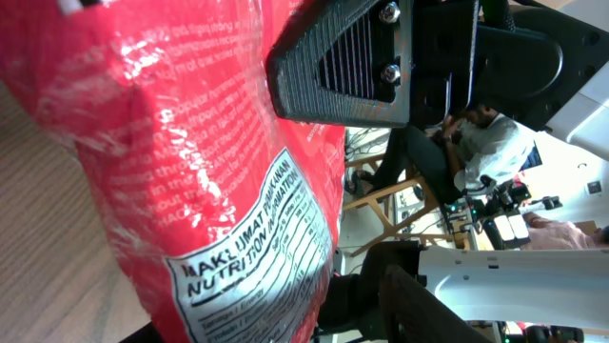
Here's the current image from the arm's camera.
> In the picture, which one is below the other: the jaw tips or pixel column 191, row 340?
pixel column 191, row 340
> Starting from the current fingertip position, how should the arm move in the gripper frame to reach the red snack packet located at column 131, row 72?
left by 2.2 cm, then up by 6.6 cm, then back by 2.8 cm
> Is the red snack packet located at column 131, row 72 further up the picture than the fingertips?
yes
